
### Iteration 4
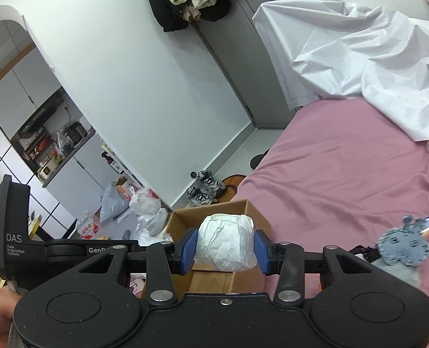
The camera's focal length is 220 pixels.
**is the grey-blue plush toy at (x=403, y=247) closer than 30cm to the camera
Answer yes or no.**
Yes.

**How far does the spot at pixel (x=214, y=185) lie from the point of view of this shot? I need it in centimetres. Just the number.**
130.9

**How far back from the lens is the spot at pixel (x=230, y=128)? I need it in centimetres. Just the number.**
162.1

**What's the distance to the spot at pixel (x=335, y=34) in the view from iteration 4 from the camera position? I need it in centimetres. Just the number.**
54.3


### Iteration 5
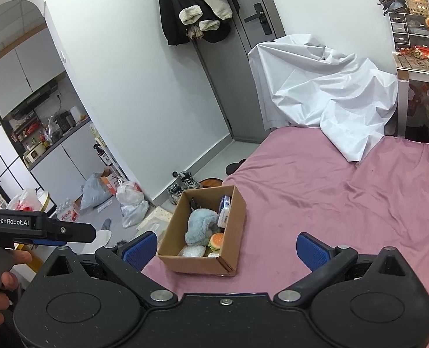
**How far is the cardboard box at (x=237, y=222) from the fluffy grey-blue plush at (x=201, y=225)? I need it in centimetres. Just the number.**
8.4

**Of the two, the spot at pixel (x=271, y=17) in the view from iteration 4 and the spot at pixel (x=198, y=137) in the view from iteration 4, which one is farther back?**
spot at pixel (x=198, y=137) in the view from iteration 4

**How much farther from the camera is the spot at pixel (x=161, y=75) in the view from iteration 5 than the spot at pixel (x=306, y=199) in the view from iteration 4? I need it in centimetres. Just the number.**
109.2

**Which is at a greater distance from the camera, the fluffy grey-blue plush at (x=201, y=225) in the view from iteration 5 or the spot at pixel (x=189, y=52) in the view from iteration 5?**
spot at pixel (x=189, y=52) in the view from iteration 5

